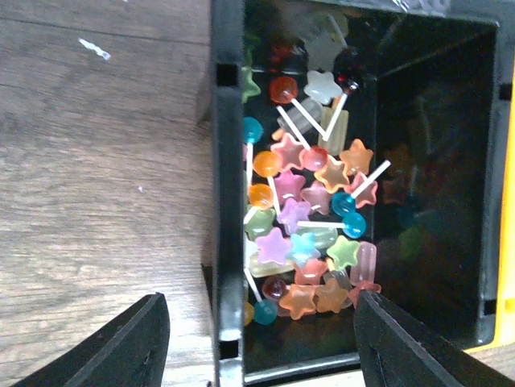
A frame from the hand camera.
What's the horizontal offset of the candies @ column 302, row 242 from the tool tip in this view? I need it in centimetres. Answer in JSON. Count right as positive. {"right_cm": 2.3}
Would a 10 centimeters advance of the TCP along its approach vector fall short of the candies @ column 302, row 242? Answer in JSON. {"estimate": false}
